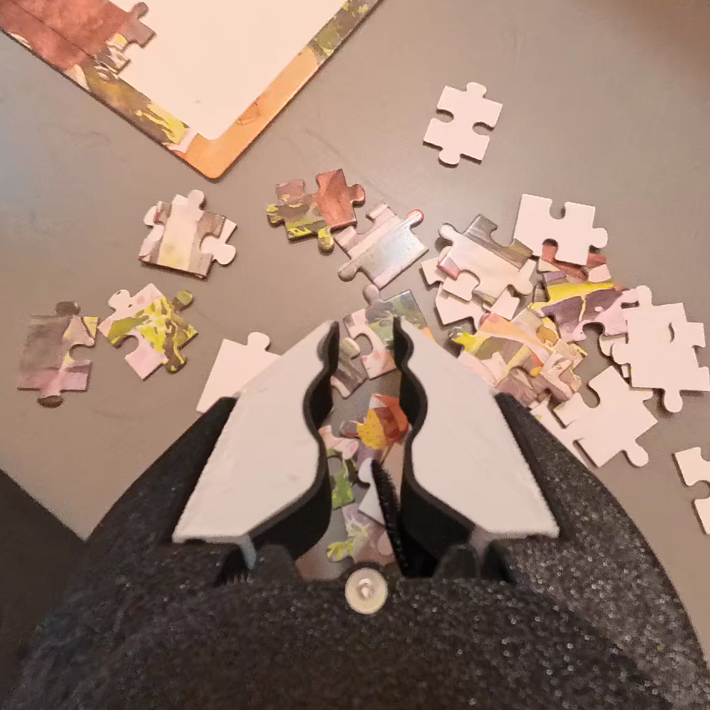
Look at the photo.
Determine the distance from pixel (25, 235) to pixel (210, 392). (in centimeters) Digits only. 12.1
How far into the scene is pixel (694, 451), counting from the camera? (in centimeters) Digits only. 14.8
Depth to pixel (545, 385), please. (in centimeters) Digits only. 15.3
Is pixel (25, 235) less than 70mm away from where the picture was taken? no
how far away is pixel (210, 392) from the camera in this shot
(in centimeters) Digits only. 16.5
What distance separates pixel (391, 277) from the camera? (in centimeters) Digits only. 17.0
